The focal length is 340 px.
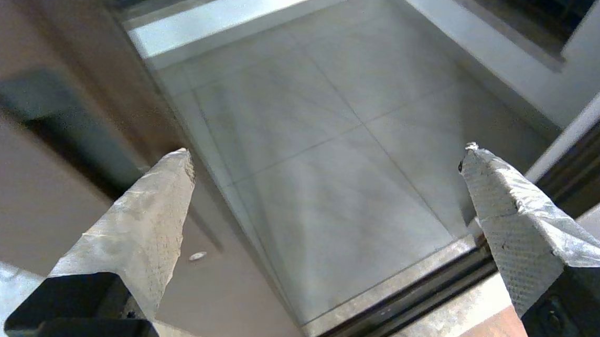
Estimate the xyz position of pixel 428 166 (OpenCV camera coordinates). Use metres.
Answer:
(0.526, -0.009, 1.400)

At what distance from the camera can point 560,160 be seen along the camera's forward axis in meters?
0.761

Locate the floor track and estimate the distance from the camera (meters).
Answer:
(409, 303), 1.116 meters

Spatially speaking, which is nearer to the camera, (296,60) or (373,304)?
(373,304)

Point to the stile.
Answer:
[15, 204]

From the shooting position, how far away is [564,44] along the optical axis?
50.48 inches

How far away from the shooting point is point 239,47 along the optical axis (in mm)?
1795

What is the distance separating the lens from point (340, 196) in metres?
1.360

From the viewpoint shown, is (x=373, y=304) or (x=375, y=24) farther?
(x=375, y=24)

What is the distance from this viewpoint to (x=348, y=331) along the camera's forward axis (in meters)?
1.093

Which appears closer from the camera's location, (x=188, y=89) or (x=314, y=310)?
(x=314, y=310)

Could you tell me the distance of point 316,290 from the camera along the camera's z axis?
1.195m

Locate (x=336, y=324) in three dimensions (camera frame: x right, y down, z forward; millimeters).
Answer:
(122, 519, 1122)

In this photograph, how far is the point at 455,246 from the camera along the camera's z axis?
1.218 meters

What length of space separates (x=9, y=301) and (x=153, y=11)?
135.2 centimetres

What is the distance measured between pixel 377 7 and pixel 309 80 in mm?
639

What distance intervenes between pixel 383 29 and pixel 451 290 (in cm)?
133.6

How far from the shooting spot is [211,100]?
163.9cm

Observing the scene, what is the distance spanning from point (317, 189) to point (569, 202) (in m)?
0.829
